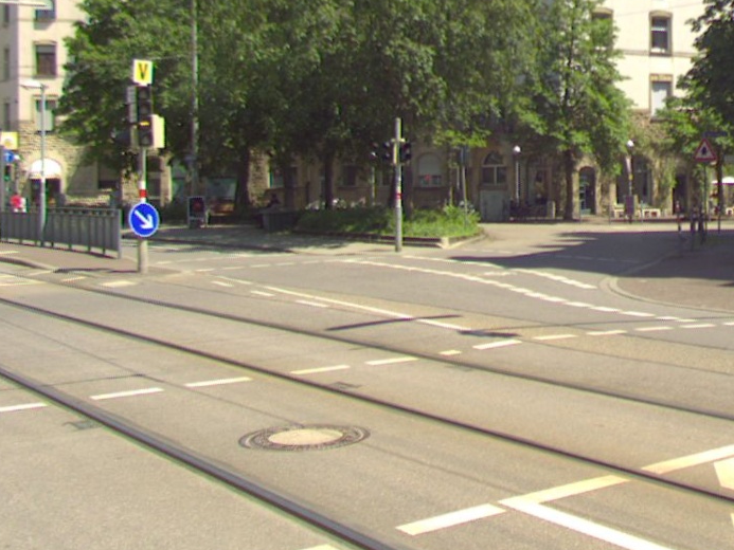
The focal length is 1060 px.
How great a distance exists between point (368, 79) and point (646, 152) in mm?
30677

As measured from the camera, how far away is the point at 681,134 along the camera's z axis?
1830 inches

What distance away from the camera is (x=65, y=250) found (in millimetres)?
27439

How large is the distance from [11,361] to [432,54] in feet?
67.8

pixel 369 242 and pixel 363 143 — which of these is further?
pixel 363 143

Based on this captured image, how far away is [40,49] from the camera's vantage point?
70.3 m

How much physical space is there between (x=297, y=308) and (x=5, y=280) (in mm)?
9637

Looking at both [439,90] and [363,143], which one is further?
[363,143]

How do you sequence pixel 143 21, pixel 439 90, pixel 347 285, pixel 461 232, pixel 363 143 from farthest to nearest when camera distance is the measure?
1. pixel 143 21
2. pixel 363 143
3. pixel 461 232
4. pixel 439 90
5. pixel 347 285

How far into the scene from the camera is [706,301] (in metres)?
14.8

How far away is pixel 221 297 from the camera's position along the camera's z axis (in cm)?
1645

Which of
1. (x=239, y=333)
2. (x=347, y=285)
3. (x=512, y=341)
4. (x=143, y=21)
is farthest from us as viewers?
(x=143, y=21)

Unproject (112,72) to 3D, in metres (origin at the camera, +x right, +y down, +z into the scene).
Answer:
(-10.83, -8.68, 48.60)

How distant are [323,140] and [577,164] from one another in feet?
53.7

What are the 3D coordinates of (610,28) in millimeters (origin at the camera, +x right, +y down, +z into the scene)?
(11716, -11604, 49382)

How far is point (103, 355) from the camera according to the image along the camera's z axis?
1072 cm

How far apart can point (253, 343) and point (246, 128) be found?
22.9 m

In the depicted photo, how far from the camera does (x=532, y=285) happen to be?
18363 mm

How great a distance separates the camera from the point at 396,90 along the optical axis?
1227 inches

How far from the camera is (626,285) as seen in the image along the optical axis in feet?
58.9

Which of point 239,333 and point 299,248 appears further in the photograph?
point 299,248

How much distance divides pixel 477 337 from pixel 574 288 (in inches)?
298

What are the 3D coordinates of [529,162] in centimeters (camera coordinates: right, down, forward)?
(812, -547, 5233)
